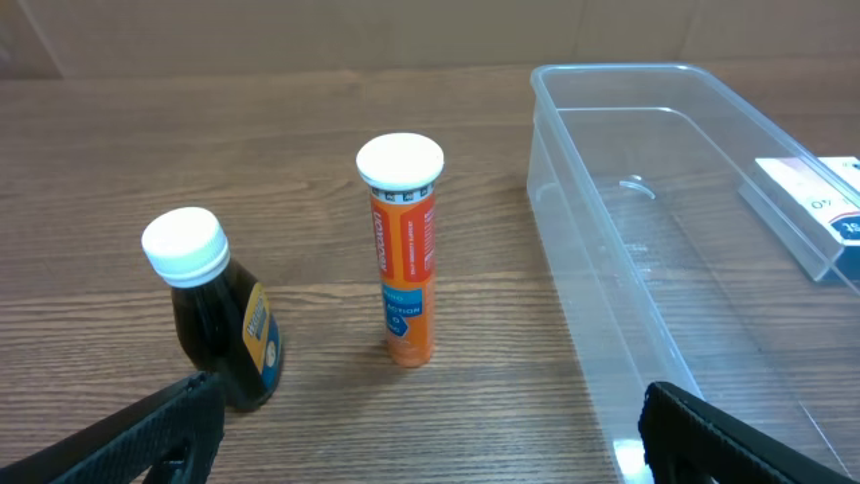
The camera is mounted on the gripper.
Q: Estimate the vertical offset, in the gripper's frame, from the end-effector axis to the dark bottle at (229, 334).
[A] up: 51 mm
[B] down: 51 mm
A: [B] down: 51 mm
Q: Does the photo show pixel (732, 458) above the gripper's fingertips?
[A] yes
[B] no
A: [B] no
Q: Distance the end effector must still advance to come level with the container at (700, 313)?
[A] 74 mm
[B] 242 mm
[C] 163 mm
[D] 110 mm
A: [C] 163 mm
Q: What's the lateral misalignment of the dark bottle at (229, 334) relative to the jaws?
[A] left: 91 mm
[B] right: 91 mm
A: [A] left: 91 mm
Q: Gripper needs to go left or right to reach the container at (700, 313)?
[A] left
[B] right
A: [B] right
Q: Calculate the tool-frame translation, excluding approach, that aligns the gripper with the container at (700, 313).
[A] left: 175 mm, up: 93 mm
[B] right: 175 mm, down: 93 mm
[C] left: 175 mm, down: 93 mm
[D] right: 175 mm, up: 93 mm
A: [B] right: 175 mm, down: 93 mm
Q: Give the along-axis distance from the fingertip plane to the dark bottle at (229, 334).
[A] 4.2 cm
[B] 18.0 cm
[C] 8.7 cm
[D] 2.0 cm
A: [C] 8.7 cm
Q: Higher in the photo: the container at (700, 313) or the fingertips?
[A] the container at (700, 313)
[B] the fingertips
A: [A] the container at (700, 313)
